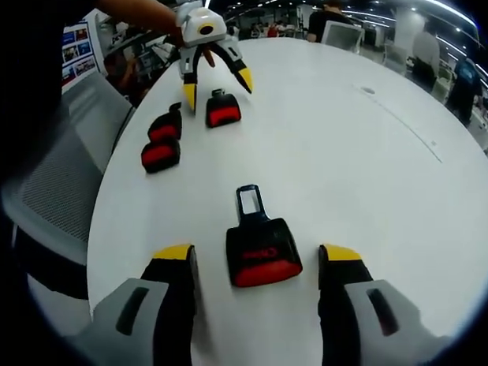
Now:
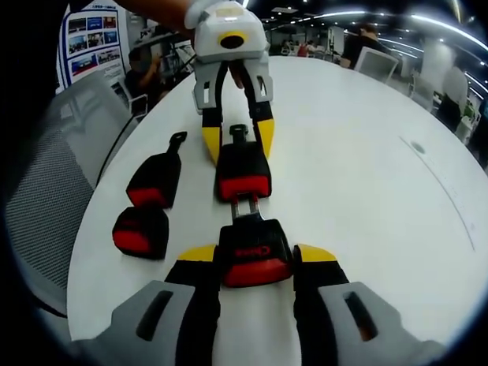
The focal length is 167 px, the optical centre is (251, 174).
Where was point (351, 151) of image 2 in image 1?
[304, 95]
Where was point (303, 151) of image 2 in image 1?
[267, 99]
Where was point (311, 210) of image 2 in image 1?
[273, 125]
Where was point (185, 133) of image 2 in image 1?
[180, 104]
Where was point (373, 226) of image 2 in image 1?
[321, 131]
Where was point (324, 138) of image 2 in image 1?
[283, 91]
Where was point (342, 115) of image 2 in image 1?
[300, 76]
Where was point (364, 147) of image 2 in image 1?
[316, 93]
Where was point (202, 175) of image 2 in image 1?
[198, 122]
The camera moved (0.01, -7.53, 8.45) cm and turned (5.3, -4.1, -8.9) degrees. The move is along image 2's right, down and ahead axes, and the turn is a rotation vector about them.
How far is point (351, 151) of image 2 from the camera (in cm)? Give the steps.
Same point in image 1: (304, 95)
Lens distortion: too large to triangulate
Depth ≈ 21.0 cm
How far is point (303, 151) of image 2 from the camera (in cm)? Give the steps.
Same point in image 1: (267, 99)
Lens distortion: too large to triangulate
Depth ≈ 21.5 cm
